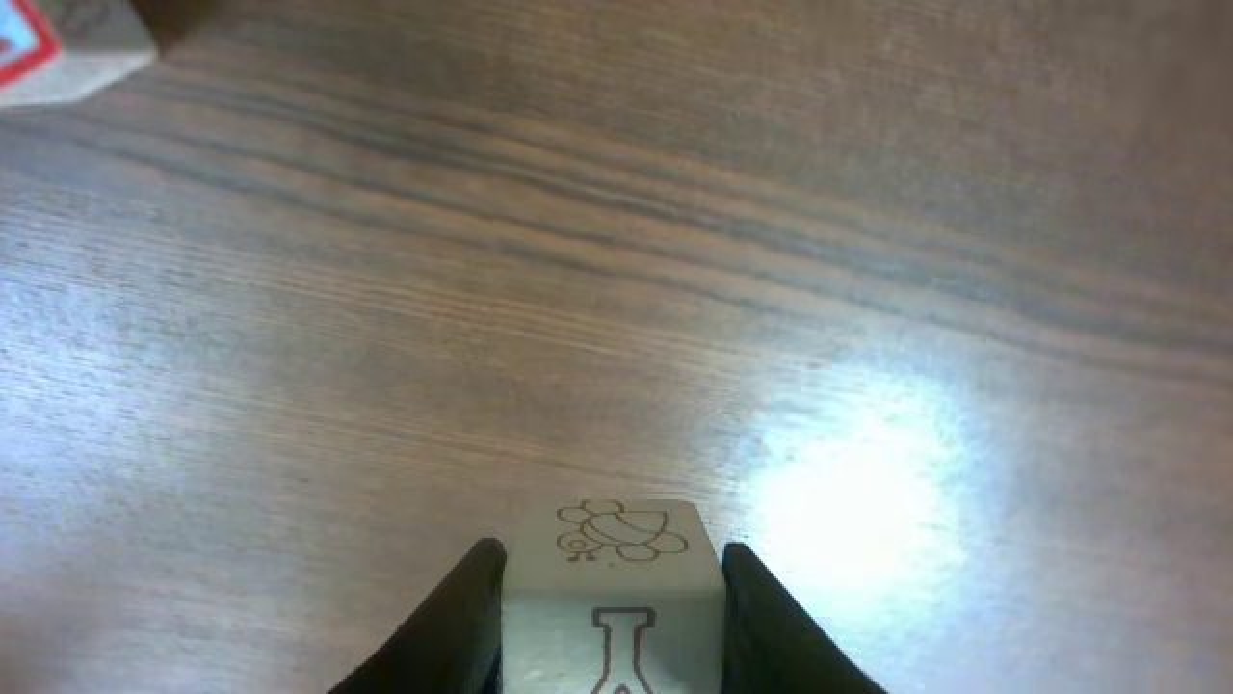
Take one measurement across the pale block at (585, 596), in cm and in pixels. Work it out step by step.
Real size ≈ 2.8 cm
Edge pixels: (503, 596), (725, 596)
Size in pixels = 725 − 503 = 222 px
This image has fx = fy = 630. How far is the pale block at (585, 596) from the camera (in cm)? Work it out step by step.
Distance = focal length × real size / size in pixels = 630 × 2.8 / 222 = 7.9 cm
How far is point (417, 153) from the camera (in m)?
0.167
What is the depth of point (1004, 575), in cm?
22.7
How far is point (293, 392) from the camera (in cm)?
19.8
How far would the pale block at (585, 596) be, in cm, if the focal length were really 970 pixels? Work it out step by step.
Distance = focal length × real size / size in pixels = 970 × 2.8 / 222 = 12.2 cm
